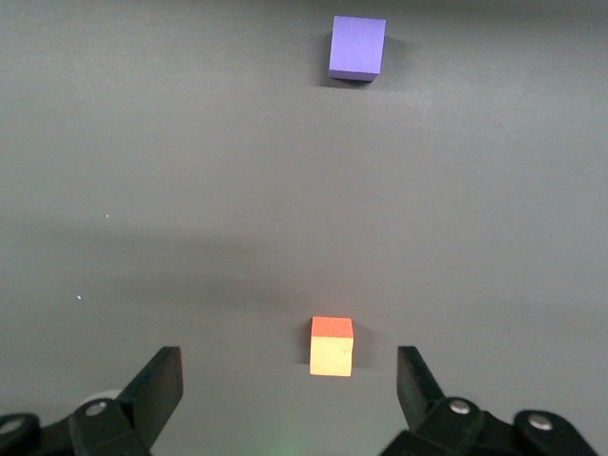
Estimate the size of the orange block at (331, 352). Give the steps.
Physical span ~ 8.2 cm
Edge pixels: (330, 374), (333, 317)
Apparent span = sqrt((333 - 330)**2 + (374 - 317)**2) = 57 px
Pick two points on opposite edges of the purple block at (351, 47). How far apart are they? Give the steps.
Physical span ~ 5.9 cm
Edge pixels: (332, 46), (382, 51)
Apparent span = sqrt((382 - 332)**2 + (51 - 46)**2) = 50 px
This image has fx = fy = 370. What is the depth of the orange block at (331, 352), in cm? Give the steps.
Depth = focal length * physical span / apparent span = 370 * 8.2 / 57 = 53.2 cm
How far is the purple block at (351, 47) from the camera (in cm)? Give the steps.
Depth = focal length * physical span / apparent span = 370 * 5.9 / 50 = 43.7 cm
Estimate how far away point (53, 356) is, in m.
0.62
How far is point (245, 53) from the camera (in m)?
0.49
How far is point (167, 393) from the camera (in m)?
0.14
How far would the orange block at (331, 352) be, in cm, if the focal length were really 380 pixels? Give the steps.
Depth = focal length * physical span / apparent span = 380 * 8.2 / 57 = 54.7 cm
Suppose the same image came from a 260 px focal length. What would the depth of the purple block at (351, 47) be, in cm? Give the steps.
Depth = focal length * physical span / apparent span = 260 * 5.9 / 50 = 30.7 cm
